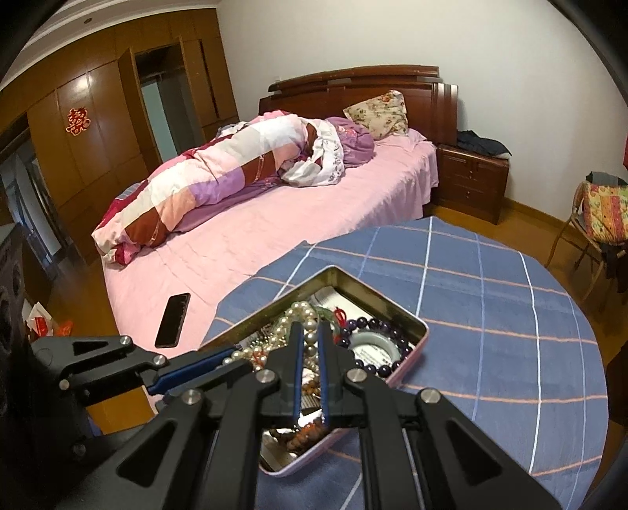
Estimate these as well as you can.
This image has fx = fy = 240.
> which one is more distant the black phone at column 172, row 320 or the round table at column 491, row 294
black phone
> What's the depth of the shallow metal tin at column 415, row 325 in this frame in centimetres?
22.2
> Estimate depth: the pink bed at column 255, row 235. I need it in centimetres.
74.2
